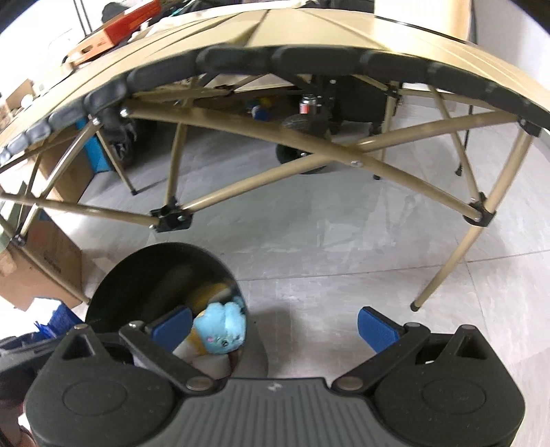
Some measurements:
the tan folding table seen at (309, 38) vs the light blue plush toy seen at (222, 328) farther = light blue plush toy
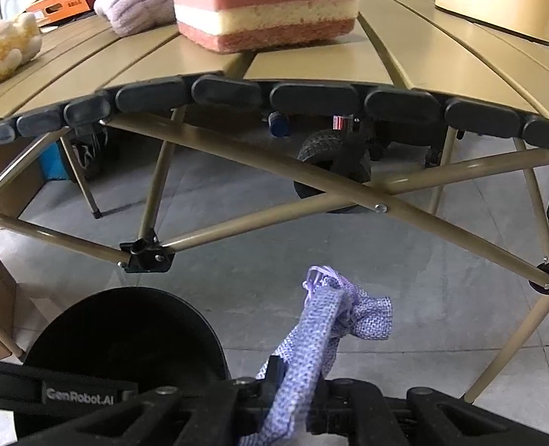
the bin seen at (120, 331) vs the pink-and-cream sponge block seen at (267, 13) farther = bin
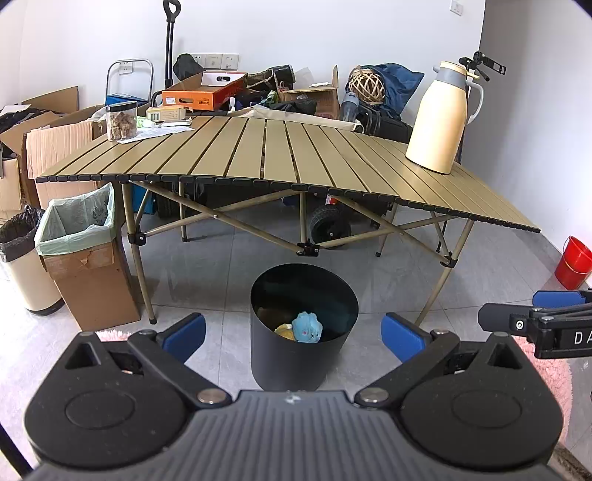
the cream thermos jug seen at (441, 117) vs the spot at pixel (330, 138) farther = spot at pixel (330, 138)
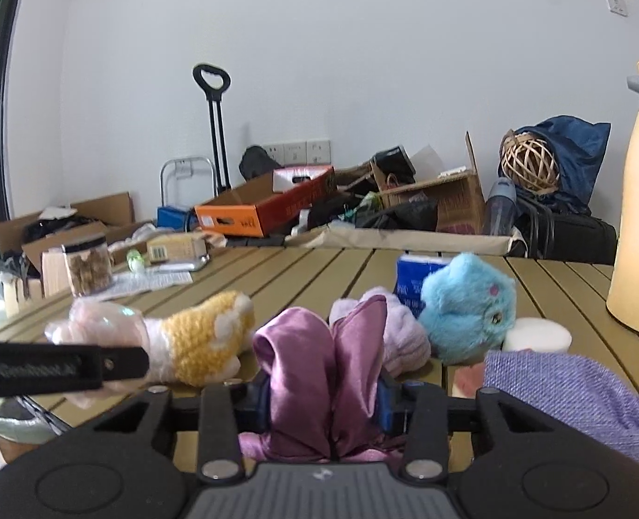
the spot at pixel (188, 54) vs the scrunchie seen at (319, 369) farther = spot at pixel (188, 54)
